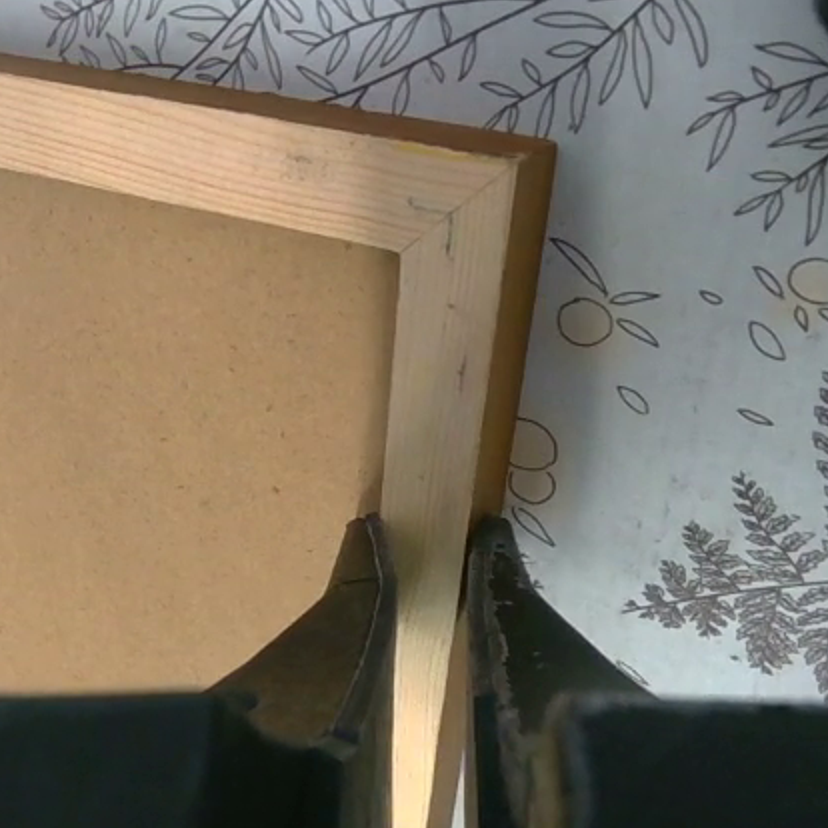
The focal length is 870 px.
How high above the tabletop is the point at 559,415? about 0.0 centimeters
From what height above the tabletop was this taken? about 12.9 centimeters
